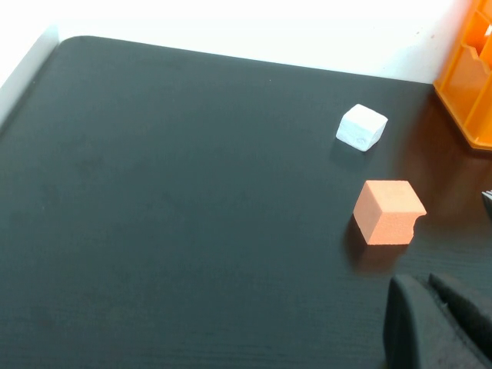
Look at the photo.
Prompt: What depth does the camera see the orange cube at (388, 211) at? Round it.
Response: 35 cm

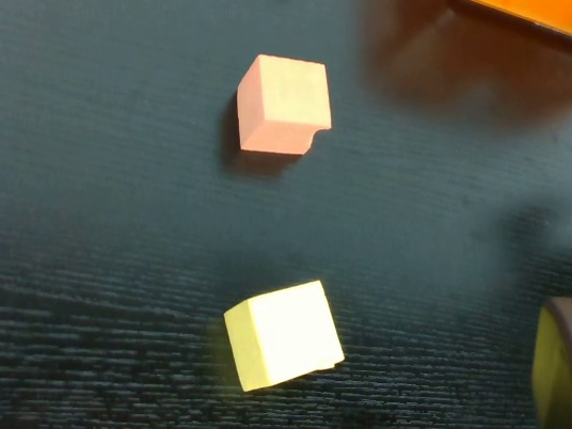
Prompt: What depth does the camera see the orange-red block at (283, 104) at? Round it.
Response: 32 cm

